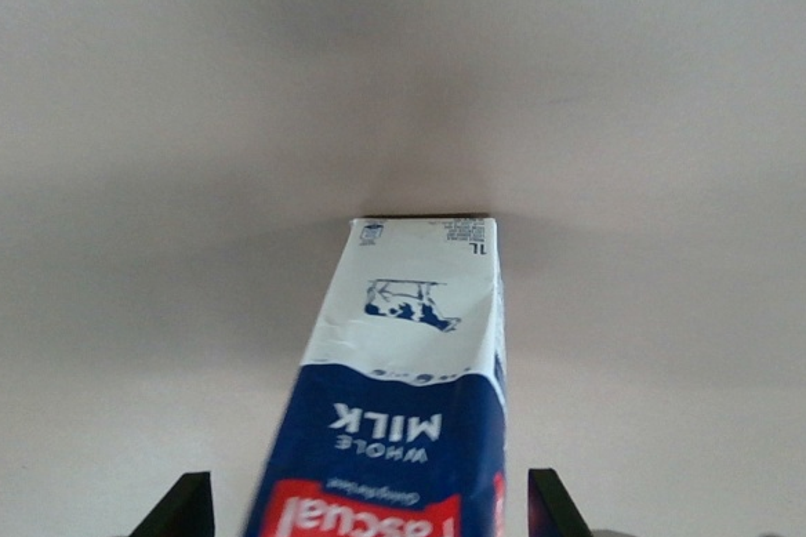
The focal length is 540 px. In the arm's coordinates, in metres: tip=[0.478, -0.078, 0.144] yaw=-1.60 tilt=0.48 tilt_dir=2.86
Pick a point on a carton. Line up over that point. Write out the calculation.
Carton: at (388, 460)
Going straight down, the gripper lands at: (371, 478)
Gap right in the picture ≈ 0.005 m
Gap up in the picture ≈ 0.003 m
Picture right, in the arm's axes = (cos(yaw), sin(yaw)) = (cos(-1.60), sin(-1.60)) = (-0.029, -1.000)
Picture up, in the arm's axes = (-sin(yaw), cos(yaw)) = (1.000, -0.029)
Move = gap right · picture right + gap up · picture up = 0.005 · (-0.029, -1.000) + 0.003 · (1.000, -0.029) = (0.003, -0.005) m
Target = tip + move = (0.478, -0.078) + (0.003, -0.005) = (0.481, -0.083) m
Distance to move = √(0.003² + (-0.005)²) = 0.006 m
Lined up before moving (within 0.02 m)? 0.006 < 0.02, so yes
